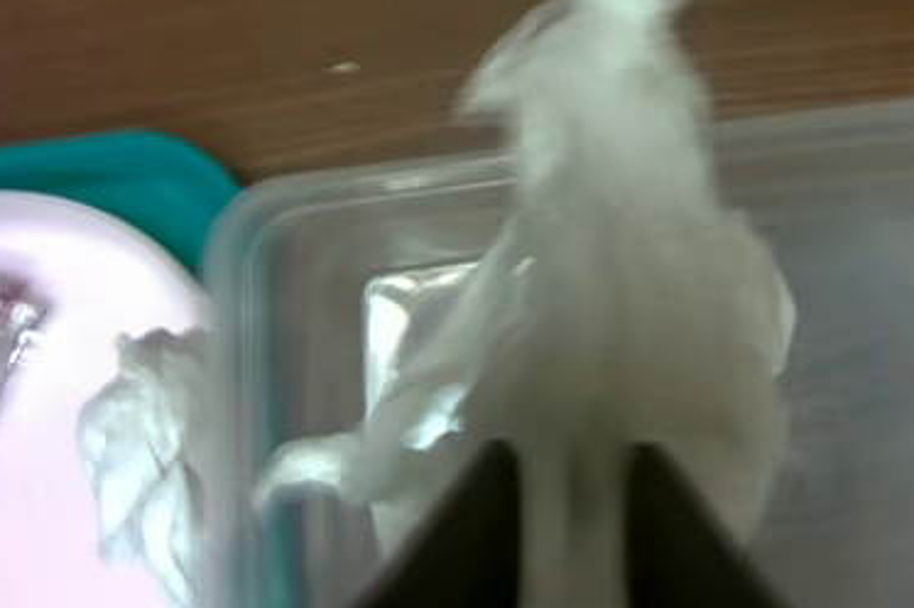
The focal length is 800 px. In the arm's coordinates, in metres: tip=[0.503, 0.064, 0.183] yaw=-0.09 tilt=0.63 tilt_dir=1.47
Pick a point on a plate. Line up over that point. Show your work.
Plate: pixel (18, 579)
Going straight down, the gripper lands at: (563, 402)
Offset right in the picture ≈ -0.180 m
Offset up in the picture ≈ -0.059 m
Picture right, in the arm's axes = (cos(yaw), sin(yaw)) = (cos(-0.09), sin(-0.09)) = (0.996, -0.090)
Picture up, in the arm's axes = (-sin(yaw), cos(yaw)) = (0.090, 0.996)
Move = offset right × picture right + offset up × picture up = -0.180 × (0.996, -0.090) + (-0.059) × (0.090, 0.996) = (-0.185, -0.043) m
Goal = tip + move = (0.503, 0.064) + (-0.185, -0.043) = (0.318, 0.021) m
Length of the move = √((-0.185)² + (-0.043)²) = 0.190 m
Lined up already (within 0.02 m)? 0.190 ≥ 0.02, so no
